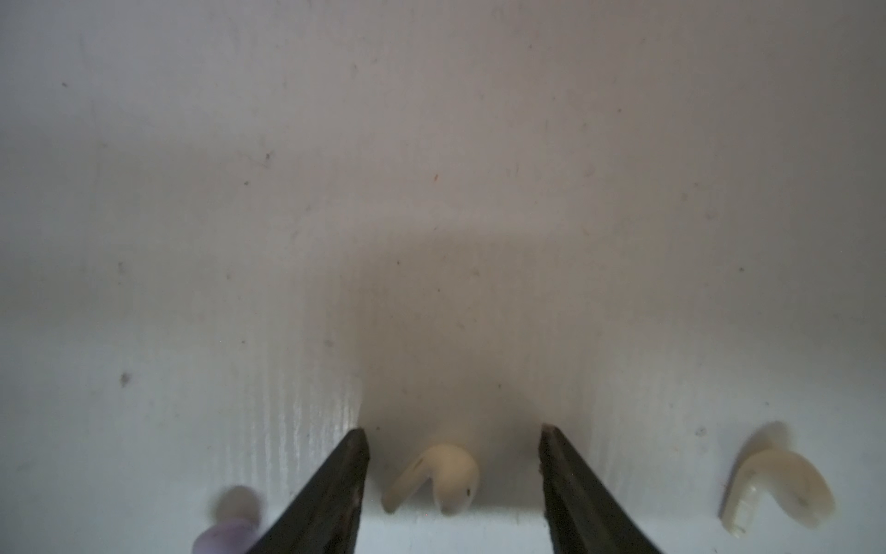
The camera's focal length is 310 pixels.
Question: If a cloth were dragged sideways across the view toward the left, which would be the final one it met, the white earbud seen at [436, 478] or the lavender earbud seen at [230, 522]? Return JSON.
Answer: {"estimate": "the lavender earbud"}

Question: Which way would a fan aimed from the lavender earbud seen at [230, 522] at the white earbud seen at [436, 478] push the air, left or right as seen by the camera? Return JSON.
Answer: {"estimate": "right"}

